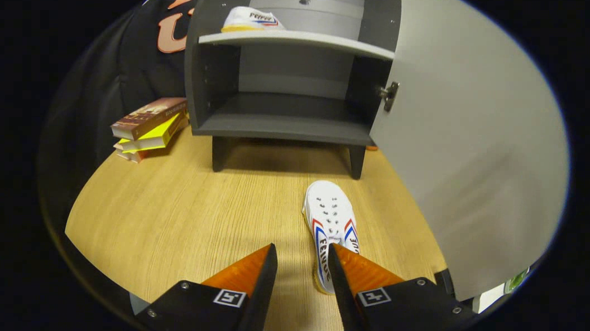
Point to the small metal hinge, then give the depth in centimeters.
(389, 95), 26.4 centimetres
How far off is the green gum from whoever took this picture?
I can't see the green gum here.
What distance separates the spot at (391, 242) from the spot at (361, 186)?
16.1 centimetres
